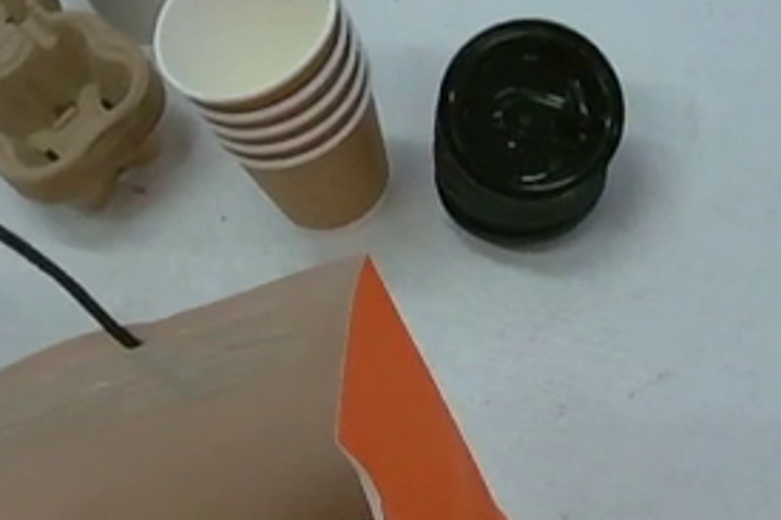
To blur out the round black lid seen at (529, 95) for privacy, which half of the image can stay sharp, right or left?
left
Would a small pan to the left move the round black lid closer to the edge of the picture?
yes
